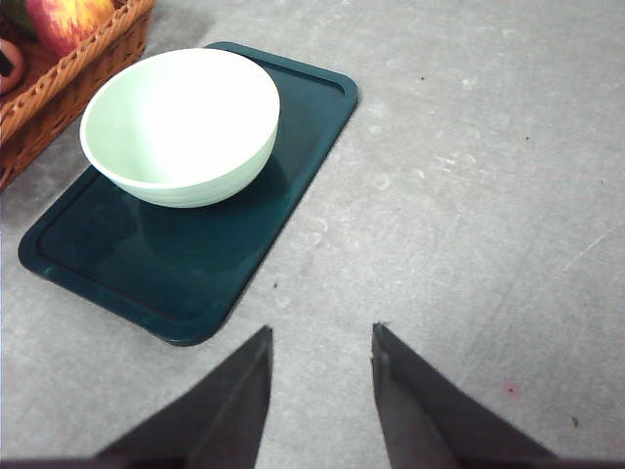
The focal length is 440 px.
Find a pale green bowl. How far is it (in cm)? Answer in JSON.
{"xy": [181, 122], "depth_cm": 35.2}
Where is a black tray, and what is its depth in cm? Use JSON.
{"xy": [126, 265], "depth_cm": 30.6}
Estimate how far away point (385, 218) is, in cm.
32.6
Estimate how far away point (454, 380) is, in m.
0.264
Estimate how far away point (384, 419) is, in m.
0.106
